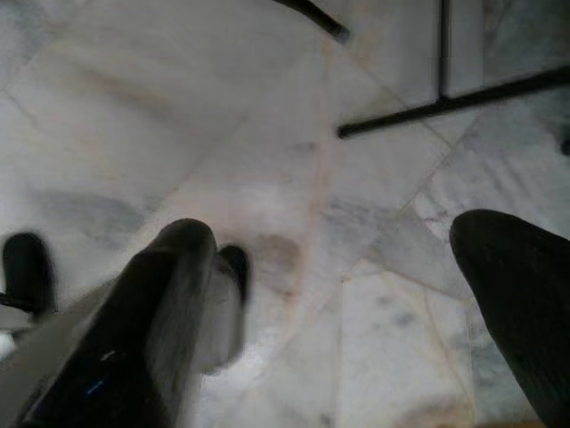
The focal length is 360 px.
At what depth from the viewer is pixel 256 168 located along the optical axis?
24.71 inches

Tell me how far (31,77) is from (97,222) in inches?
10.49

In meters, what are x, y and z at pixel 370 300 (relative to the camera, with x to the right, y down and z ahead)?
(0.151, 0.162, 0.641)

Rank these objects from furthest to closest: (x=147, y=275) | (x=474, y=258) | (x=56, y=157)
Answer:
(x=56, y=157) → (x=474, y=258) → (x=147, y=275)

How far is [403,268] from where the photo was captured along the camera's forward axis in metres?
0.646

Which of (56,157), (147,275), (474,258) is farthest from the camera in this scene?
(56,157)

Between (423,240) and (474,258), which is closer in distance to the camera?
(474,258)

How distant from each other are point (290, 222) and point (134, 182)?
0.906 ft

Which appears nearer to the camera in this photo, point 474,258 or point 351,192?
point 474,258

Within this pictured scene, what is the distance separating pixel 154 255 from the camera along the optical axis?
7.4 cm

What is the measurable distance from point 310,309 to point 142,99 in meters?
0.465

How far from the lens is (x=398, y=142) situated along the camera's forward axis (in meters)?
0.648

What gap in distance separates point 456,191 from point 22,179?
75.3cm

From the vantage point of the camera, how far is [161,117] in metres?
0.615

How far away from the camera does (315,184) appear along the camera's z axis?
0.635 m

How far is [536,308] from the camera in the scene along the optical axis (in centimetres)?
6.8

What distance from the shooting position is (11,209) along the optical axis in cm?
59.7

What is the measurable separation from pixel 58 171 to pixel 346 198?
494 millimetres

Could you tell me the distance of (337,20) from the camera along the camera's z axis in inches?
25.14

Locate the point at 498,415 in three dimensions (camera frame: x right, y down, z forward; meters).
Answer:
(0.392, 0.377, 0.660)

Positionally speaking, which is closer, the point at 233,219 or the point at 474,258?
the point at 474,258

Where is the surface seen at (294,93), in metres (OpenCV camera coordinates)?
(0.016, -0.205, 0.633)

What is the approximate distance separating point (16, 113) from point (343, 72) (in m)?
0.559
